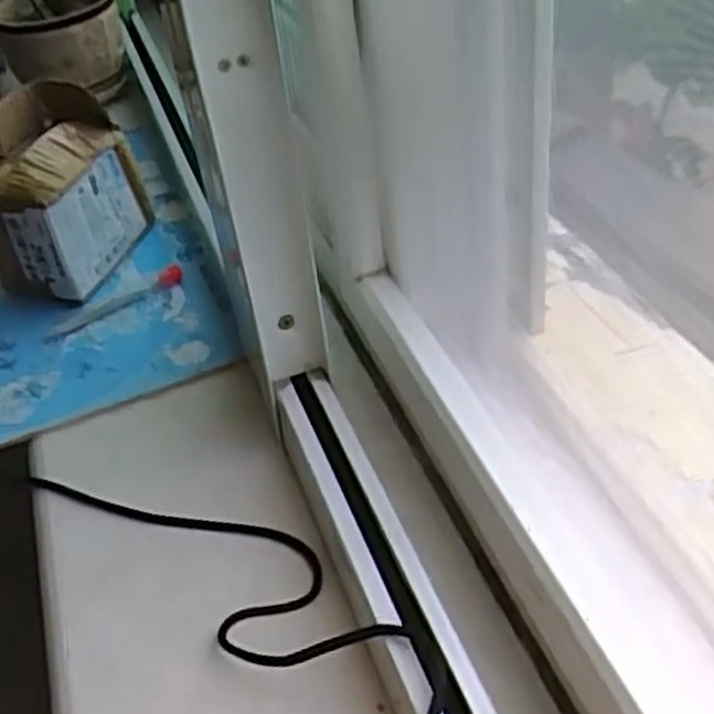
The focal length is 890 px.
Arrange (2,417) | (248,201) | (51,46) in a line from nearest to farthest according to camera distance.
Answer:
(248,201) < (2,417) < (51,46)

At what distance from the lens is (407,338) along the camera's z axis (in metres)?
0.488

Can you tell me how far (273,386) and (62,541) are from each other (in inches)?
5.86

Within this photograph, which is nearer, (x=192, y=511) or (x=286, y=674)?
(x=286, y=674)

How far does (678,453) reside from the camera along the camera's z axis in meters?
0.525

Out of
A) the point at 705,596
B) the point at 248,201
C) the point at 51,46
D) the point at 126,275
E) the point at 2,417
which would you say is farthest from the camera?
the point at 51,46

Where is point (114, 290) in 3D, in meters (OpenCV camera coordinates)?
(-0.181, -0.049, 0.656)

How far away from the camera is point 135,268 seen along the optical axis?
0.677 metres

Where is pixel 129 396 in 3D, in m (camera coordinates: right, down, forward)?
(-0.151, 0.026, 0.583)

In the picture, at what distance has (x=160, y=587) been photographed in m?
0.471

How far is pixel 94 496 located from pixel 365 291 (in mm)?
197

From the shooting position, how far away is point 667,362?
1.918 ft

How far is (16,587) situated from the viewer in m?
1.349

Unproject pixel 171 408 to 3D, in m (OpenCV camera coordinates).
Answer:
(-0.118, 0.033, 0.563)

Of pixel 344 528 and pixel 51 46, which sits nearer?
pixel 344 528

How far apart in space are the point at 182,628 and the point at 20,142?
0.394 m

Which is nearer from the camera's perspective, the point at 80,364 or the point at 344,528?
the point at 344,528

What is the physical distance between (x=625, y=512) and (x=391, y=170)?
224 mm

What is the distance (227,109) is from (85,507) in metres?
0.249

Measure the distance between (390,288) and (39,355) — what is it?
26.5 cm

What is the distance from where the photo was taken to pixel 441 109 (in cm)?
48.4

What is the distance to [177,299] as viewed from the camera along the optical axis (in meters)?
0.644

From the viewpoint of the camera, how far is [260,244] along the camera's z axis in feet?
1.554
